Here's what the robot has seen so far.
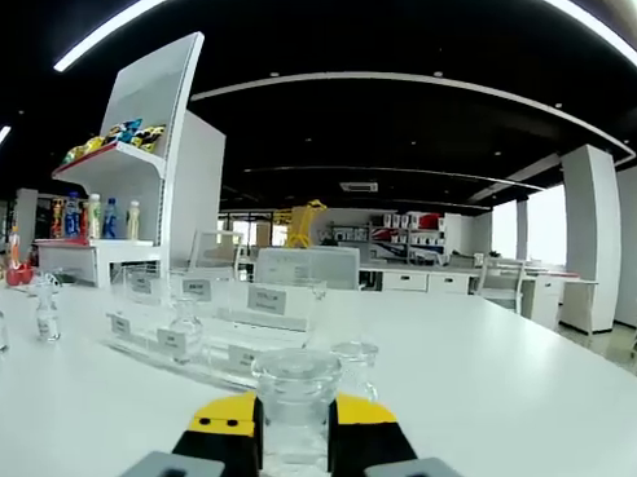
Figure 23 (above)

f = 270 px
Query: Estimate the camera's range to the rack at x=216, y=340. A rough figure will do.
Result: 0.29 m.
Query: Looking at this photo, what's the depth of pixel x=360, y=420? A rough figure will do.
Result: 0.08 m.
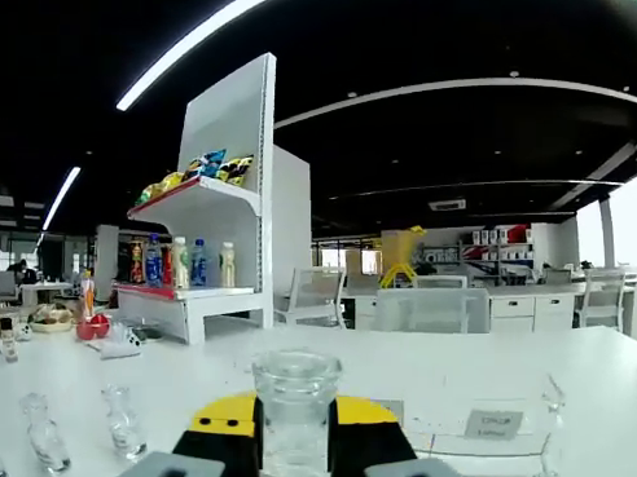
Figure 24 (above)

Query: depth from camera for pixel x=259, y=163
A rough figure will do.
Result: 1.08 m.
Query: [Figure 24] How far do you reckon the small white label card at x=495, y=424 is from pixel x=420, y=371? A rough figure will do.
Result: 0.40 m.
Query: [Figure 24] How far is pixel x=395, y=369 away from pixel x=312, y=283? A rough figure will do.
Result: 1.45 m.
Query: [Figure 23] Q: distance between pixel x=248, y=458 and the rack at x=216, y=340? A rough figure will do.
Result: 0.26 m.
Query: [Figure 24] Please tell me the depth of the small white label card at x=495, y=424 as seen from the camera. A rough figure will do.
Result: 0.15 m.
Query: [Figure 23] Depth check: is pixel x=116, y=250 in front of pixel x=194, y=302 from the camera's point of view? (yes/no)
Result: No.
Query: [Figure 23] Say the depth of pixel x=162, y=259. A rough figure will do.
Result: 1.06 m.
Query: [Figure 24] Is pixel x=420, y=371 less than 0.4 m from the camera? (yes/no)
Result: No.
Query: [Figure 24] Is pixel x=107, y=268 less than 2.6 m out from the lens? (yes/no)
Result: No.
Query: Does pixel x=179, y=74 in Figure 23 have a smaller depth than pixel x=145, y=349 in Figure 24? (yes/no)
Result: No.
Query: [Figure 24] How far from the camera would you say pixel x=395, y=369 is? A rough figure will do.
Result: 0.55 m.
